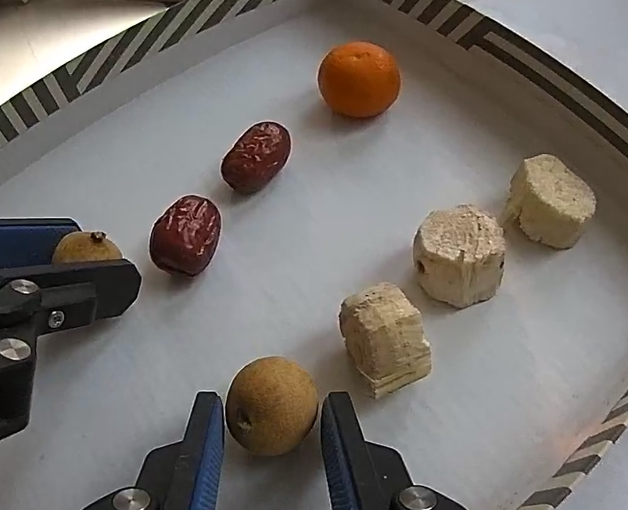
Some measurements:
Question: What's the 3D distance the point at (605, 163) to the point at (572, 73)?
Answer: 1.4 in

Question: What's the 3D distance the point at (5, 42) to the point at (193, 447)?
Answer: 99.3 in

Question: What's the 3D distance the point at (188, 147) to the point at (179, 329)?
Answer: 3.1 in

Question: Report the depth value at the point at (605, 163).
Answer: 6.1 in

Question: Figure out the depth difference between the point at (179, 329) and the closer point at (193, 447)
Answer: 2.2 in

